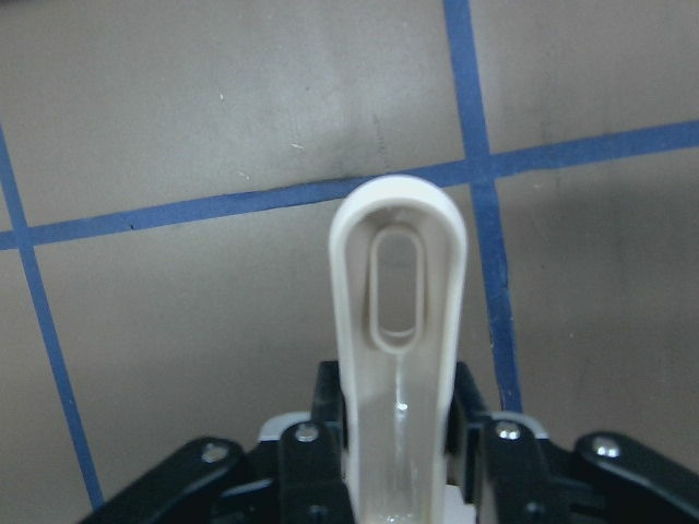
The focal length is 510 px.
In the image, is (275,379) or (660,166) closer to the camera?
(660,166)

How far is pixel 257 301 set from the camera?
24.8cm

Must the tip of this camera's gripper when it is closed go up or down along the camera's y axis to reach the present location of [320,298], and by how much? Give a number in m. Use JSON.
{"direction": "up", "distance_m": 0.021}

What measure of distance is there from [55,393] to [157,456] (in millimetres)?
70

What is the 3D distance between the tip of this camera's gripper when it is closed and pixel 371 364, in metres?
0.01

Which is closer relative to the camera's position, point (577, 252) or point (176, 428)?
point (577, 252)

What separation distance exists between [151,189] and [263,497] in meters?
0.19

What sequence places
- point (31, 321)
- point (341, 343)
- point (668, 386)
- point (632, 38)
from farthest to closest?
point (31, 321) > point (668, 386) > point (632, 38) > point (341, 343)

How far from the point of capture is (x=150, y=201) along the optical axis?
9.81 inches

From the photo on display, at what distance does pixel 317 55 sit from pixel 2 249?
20.1 cm

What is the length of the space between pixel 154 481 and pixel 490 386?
0.17 m

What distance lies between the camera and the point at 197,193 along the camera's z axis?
0.24m

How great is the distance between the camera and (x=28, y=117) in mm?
254

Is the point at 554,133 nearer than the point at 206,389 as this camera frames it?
Yes

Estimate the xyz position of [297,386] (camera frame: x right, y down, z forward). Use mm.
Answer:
(-30, 62, 252)

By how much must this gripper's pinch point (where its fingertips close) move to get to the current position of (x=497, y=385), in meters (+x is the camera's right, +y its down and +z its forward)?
(0.051, 0.017, 0.071)

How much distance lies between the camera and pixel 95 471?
0.961ft

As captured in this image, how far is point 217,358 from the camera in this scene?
25.9cm

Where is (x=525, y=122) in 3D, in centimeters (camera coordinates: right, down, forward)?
(6.7, -5.6, 20.5)

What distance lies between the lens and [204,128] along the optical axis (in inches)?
9.25

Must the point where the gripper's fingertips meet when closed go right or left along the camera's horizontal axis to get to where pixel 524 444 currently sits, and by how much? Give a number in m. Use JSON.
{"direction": "right", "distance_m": 0.022}

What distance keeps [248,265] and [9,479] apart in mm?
218

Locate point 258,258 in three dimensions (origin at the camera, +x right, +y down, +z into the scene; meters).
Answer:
(-0.048, -0.002, 0.243)

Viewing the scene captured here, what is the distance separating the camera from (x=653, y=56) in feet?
0.62

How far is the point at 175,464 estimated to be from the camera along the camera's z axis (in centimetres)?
9.9

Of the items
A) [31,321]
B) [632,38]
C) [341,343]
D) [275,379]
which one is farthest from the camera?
[31,321]

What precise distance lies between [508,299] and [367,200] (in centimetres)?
11.5
